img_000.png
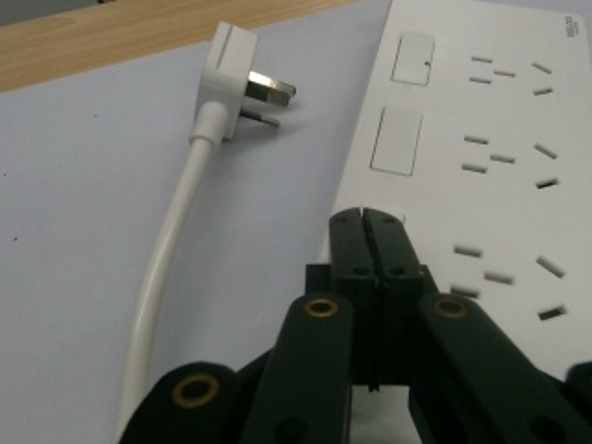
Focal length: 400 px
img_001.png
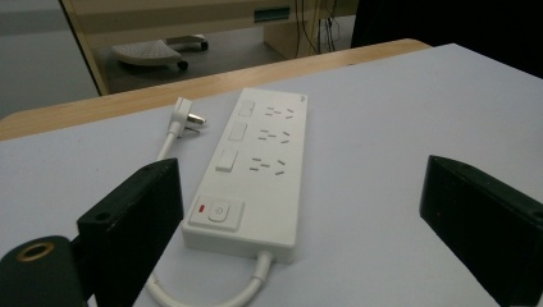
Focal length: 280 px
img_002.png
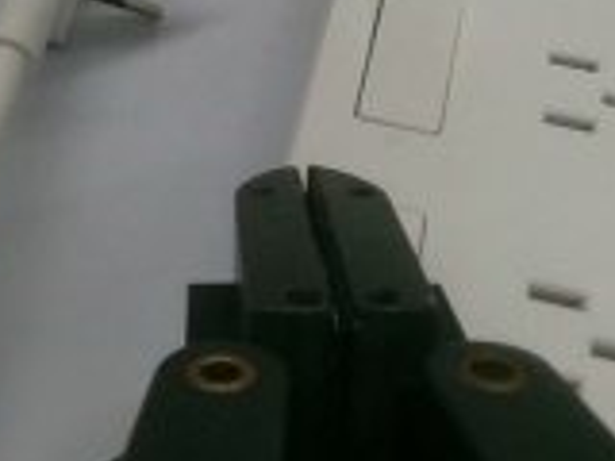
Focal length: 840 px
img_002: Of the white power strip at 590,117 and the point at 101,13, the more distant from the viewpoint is the point at 101,13.
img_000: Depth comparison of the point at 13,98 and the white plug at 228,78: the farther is the point at 13,98.
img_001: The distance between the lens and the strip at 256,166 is 25 cm.
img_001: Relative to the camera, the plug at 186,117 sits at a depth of 30 cm.
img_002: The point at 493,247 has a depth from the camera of 13 cm.
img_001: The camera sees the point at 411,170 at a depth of 30 cm.
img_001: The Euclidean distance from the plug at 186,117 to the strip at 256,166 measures 10 cm.
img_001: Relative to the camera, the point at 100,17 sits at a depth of 112 cm.
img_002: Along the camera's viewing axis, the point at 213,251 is 15 cm out.
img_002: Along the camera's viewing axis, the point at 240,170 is 16 cm out.
